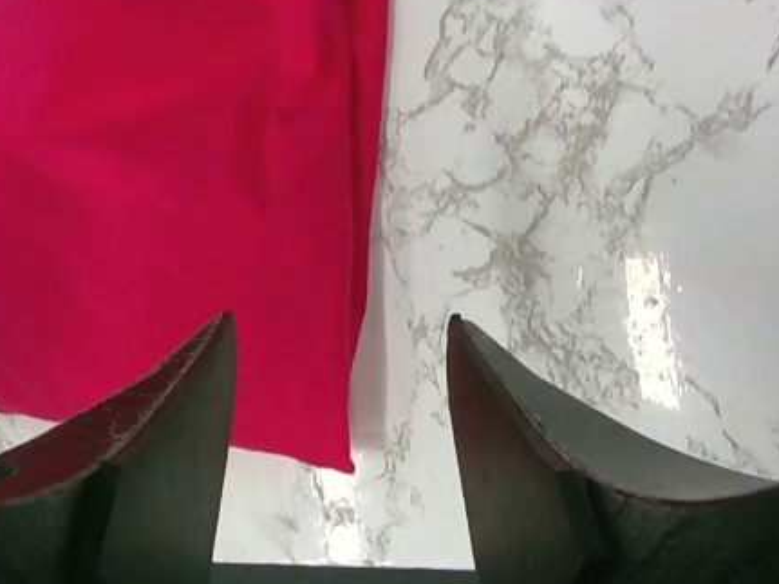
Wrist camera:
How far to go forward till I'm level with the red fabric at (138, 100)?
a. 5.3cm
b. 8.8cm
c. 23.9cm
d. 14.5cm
d.

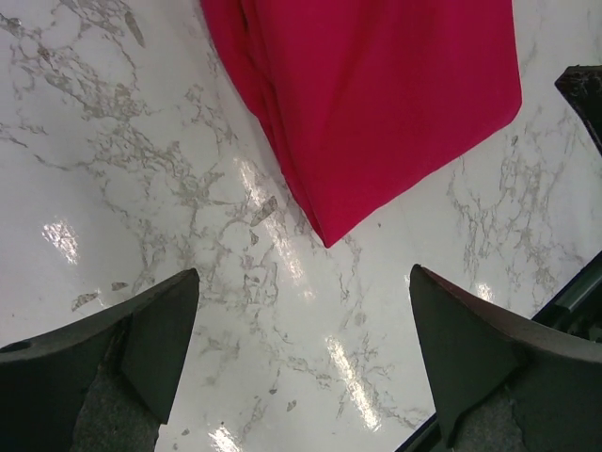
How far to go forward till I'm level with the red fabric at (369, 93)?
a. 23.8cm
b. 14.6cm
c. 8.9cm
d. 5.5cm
b.

